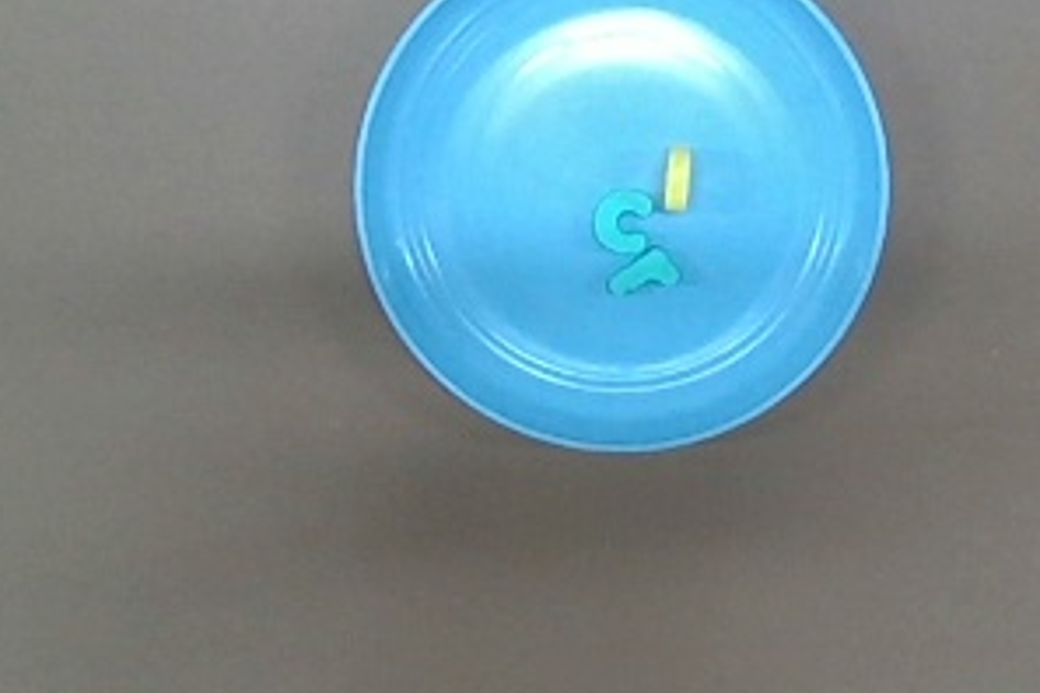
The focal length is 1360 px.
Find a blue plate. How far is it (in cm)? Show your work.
Pixel: (516, 302)
Endpoints: (434, 0), (810, 376)
Size in pixels = √((810 - 434)² + (376 - 0)²) = 532 px
Actual size ≈ 19.9 cm
Depth = focal length · actual size / size in pixels = 1360 · 19.9 / 532 = 50.9 cm
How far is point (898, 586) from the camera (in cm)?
55.4
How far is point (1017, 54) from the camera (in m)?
0.52
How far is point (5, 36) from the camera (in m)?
0.51
